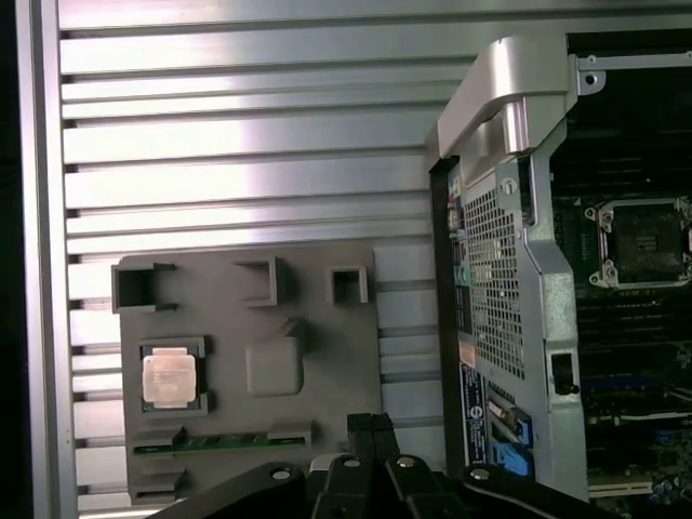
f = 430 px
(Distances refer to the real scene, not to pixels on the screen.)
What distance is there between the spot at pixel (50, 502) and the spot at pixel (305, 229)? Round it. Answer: 32 cm
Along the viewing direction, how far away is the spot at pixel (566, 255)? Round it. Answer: 36 cm
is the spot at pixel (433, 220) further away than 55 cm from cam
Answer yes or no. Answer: no
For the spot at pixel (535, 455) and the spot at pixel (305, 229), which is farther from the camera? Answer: the spot at pixel (305, 229)
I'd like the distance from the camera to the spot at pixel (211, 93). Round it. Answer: 38 cm
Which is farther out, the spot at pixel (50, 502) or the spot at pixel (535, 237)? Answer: the spot at pixel (50, 502)
